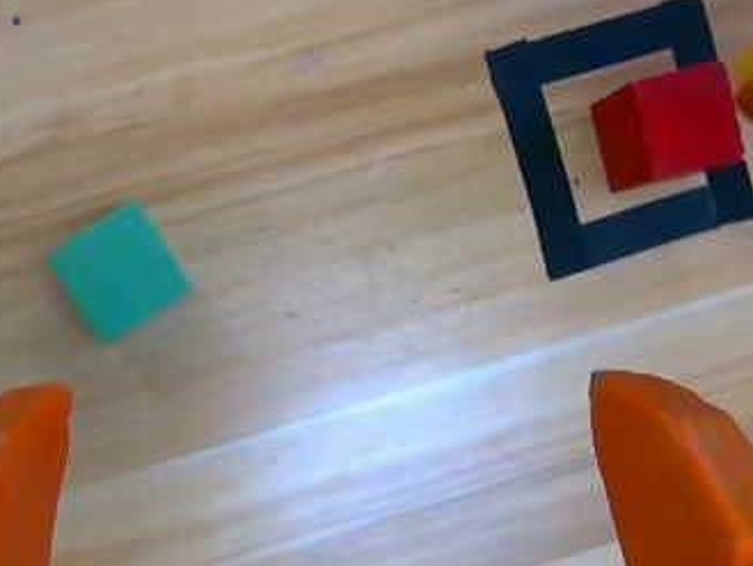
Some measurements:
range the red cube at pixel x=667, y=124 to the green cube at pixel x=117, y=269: 9 inches
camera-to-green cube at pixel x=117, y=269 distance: 13 inches
